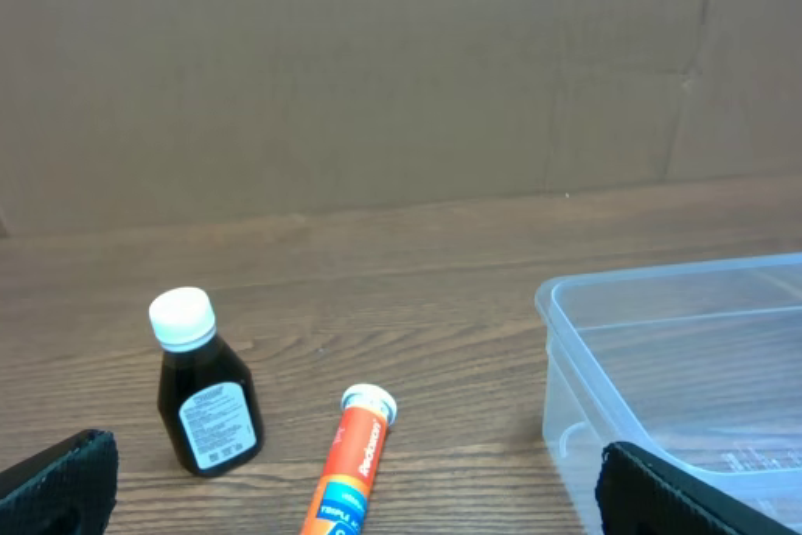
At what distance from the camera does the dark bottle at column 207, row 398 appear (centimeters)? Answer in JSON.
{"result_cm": 26.7}
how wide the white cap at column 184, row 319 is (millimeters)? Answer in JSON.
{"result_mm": 30}
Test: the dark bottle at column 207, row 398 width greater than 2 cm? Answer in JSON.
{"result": true}
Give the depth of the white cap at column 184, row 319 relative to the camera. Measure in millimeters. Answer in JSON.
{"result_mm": 251}
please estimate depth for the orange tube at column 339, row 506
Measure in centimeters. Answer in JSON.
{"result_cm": 24.1}
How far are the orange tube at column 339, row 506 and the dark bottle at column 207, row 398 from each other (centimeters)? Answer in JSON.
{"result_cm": 8.8}
